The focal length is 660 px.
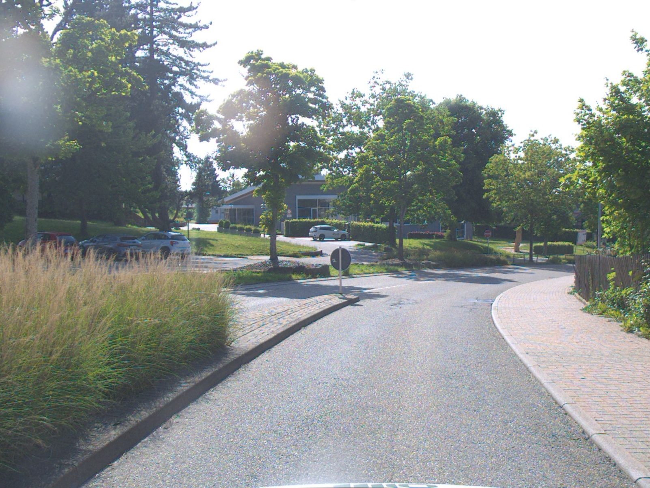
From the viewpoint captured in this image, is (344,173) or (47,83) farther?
(344,173)

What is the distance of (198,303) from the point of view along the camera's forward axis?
7.51 m

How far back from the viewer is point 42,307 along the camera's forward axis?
4347mm

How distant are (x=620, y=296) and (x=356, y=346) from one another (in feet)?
21.8

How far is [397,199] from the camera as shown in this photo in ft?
129

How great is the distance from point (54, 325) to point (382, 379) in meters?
3.97

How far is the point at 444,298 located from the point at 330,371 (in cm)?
1231

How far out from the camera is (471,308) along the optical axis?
16.7 m

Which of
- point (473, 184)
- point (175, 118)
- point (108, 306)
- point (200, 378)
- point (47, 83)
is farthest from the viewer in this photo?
point (473, 184)

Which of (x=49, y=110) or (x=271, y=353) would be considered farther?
(x=49, y=110)

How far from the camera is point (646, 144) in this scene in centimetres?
1089

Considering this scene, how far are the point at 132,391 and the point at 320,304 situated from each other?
30.2 feet

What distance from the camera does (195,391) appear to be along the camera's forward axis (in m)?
6.35

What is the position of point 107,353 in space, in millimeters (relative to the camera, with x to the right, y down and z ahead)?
(-1656, 795, 5085)

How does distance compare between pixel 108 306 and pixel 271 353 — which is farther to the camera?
pixel 271 353

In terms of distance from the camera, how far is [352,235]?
7449 centimetres

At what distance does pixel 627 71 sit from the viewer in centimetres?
1083

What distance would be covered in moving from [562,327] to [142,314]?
27.9ft

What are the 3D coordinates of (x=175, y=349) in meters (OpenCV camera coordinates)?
(-1.44, 0.96, 6.37)

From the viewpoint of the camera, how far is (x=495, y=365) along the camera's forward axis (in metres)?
8.23

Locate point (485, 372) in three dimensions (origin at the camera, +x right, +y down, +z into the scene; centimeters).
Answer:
(196, 149, 795)

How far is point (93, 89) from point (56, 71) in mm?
1366

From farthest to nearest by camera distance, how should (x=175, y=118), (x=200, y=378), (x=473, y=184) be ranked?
1. (x=473, y=184)
2. (x=175, y=118)
3. (x=200, y=378)
